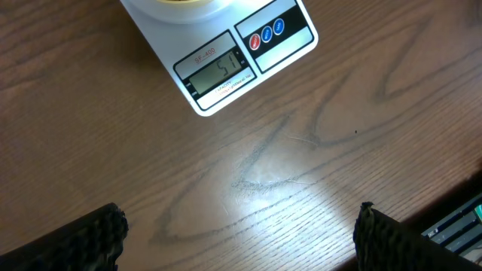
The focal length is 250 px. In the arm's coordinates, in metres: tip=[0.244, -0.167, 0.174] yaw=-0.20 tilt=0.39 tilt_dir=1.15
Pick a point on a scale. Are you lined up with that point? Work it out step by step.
Scale: at (224, 42)
Going straight down, the gripper lands at: (227, 153)
Error right in the picture ≈ -0.004 m
Error up in the picture ≈ 0.115 m
Picture right, in the arm's axes = (cos(yaw), sin(yaw)) = (cos(-0.20), sin(-0.20)) = (0.980, -0.199)
Picture up, in the arm's axes = (-sin(yaw), cos(yaw)) = (0.199, 0.980)
Move = error right * picture right + error up * picture up = -0.004 * (0.980, -0.199) + 0.115 * (0.199, 0.980) = (0.019, 0.113) m
Goal = tip + move = (0.244, -0.167) + (0.019, 0.113) = (0.263, -0.054) m
Distance to move = sqrt(0.019^2 + 0.113^2) = 0.115 m
Lined up (within 0.02 m)? 0.115 >= 0.02, so no
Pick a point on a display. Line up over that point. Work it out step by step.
Display: at (220, 70)
Going straight down, the gripper lands at: (227, 153)
Error right in the picture ≈ -0.009 m
Error up in the picture ≈ 0.088 m
Picture right, in the arm's axes = (cos(yaw), sin(yaw)) = (cos(-0.20), sin(-0.20)) = (0.980, -0.199)
Picture up, in the arm's axes = (-sin(yaw), cos(yaw)) = (0.199, 0.980)
Move = error right * picture right + error up * picture up = -0.009 * (0.980, -0.199) + 0.088 * (0.199, 0.980) = (0.009, 0.088) m
Goal = tip + move = (0.244, -0.167) + (0.009, 0.088) = (0.253, -0.079) m
Distance to move = sqrt(0.009^2 + 0.088^2) = 0.088 m
Lined up already (within 0.02 m)? 0.088 >= 0.02, so no
